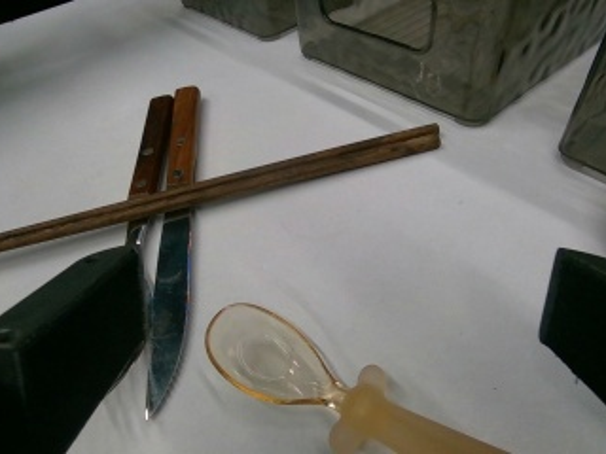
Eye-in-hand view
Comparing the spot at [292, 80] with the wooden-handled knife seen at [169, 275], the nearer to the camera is the wooden-handled knife seen at [169, 275].
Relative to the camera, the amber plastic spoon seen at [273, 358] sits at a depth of 14.3 centimetres.
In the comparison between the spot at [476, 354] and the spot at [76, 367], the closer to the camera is the spot at [76, 367].
